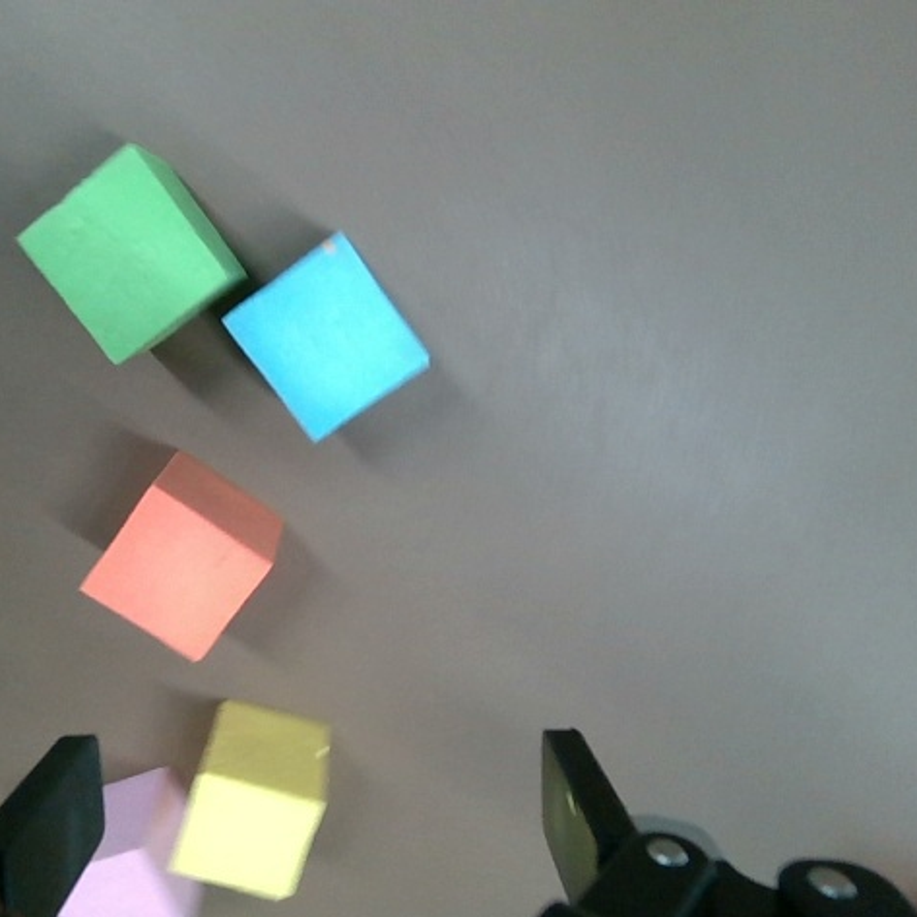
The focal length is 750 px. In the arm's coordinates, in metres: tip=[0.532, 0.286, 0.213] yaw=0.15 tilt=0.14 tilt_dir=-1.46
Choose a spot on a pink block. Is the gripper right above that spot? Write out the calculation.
Pink block: pixel (126, 863)
Going straight down, the gripper lands at: (349, 477)
Offset right in the picture ≈ -0.108 m
Offset up in the picture ≈ -0.174 m
Picture right, in the arm's axes = (cos(yaw), sin(yaw)) = (cos(0.15), sin(0.15)) = (0.989, 0.149)
Picture up, in the arm's axes = (-sin(yaw), cos(yaw)) = (-0.149, 0.989)
Move = offset right × picture right + offset up × picture up = -0.108 × (0.989, 0.149) + (-0.174) × (-0.149, 0.989) = (-0.081, -0.188) m
New position = tip + move = (0.532, 0.286) + (-0.081, -0.188) = (0.451, 0.098) m
Distance to move = √((-0.081)² + (-0.188)²) = 0.205 m
Lined up (within 0.02 m)? 0.205 ≥ 0.02, so no
